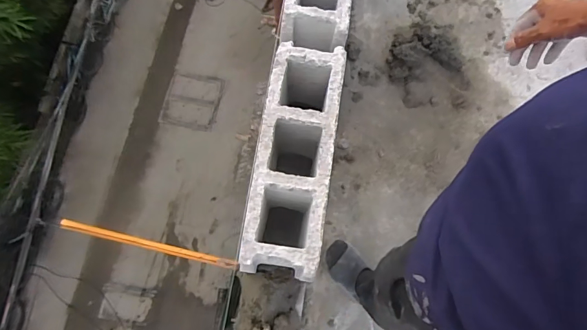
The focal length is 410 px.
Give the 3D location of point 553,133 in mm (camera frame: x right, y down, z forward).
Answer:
(172, -21, 268)

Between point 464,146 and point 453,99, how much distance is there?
0.170 meters

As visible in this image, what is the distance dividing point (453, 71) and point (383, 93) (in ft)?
0.822

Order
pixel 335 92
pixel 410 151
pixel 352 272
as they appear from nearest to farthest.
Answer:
pixel 335 92
pixel 352 272
pixel 410 151

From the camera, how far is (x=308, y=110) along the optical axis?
0.657 meters

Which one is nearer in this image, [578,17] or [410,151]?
[578,17]

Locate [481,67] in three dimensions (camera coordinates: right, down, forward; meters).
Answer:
(0.647, -0.335, 1.395)

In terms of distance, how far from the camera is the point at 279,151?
2.666ft

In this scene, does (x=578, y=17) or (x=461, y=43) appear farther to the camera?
(x=461, y=43)

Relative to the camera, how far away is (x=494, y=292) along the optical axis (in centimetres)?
30.3

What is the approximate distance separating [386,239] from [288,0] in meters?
0.798

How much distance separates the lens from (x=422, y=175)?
1.299m

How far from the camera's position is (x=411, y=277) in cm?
47.9

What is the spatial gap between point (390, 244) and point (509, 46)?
792 mm

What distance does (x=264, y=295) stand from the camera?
72.6cm

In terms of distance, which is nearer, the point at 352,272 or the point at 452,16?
the point at 352,272

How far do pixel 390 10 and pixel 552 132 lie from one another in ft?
4.334

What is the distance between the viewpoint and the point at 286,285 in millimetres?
727

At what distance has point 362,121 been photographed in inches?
53.34

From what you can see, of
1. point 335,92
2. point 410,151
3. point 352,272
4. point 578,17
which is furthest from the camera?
point 410,151

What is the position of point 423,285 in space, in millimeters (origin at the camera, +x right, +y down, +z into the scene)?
(144, 134, 451)

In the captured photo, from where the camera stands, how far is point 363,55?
54.82 inches

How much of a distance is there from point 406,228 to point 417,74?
516mm
